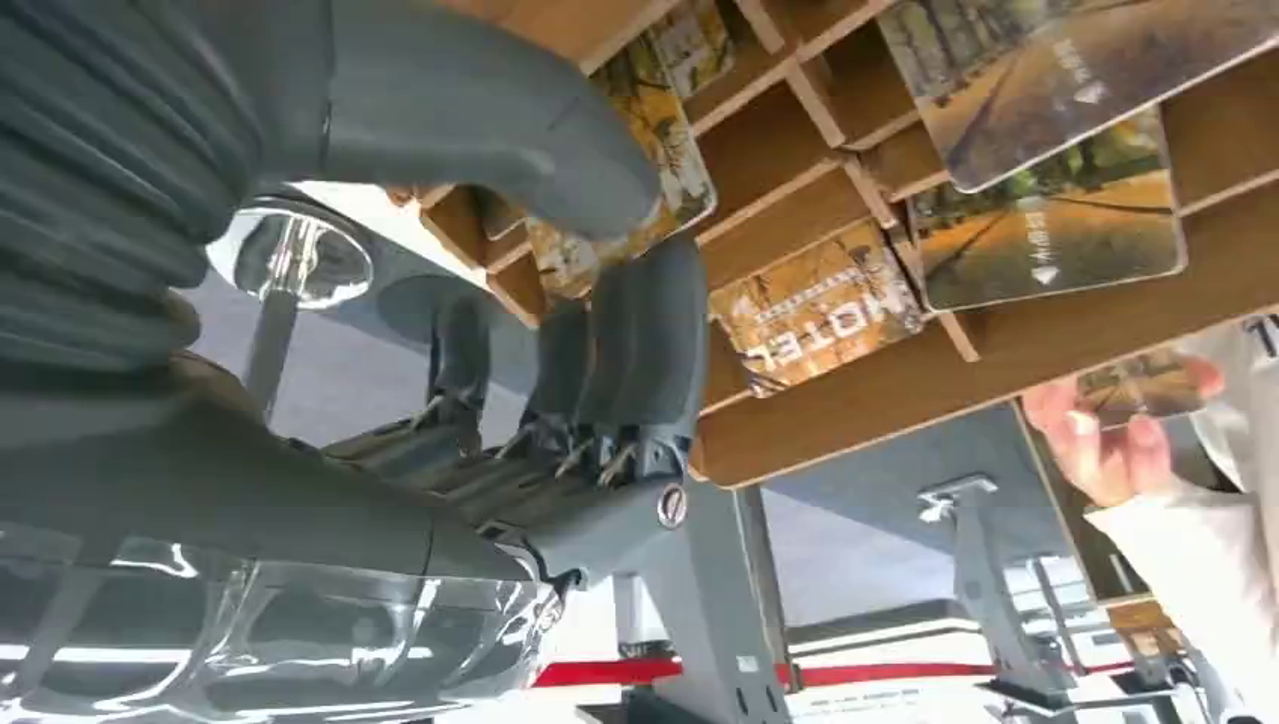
The distance between the lens and the orange-patterned card located at (x=824, y=308) is 0.20 m.
The width of the orange-patterned card located at (x=824, y=308) is 0.04 m.
The longest side of the orange-patterned card located at (x=824, y=308) is approximately 0.05 m.
